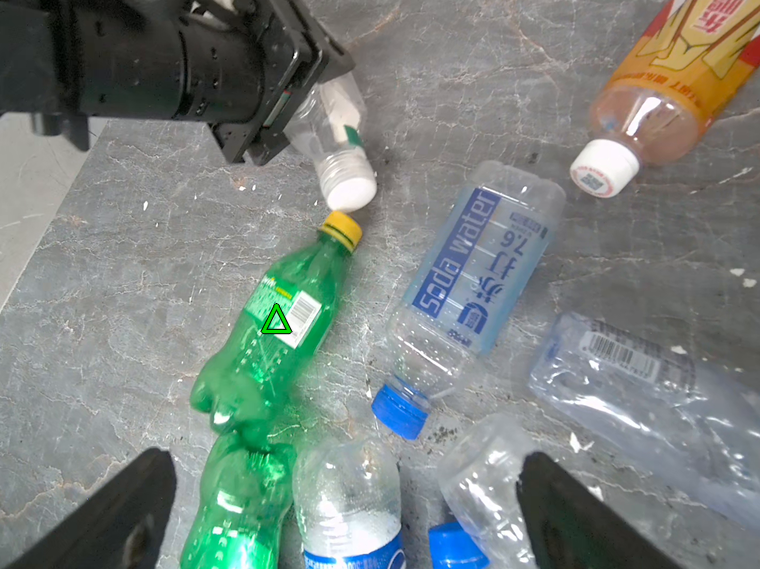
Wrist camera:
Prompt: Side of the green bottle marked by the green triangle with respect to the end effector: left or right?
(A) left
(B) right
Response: (A) left

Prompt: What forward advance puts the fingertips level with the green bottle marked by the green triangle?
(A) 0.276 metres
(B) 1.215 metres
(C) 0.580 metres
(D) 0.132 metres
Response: (D) 0.132 metres

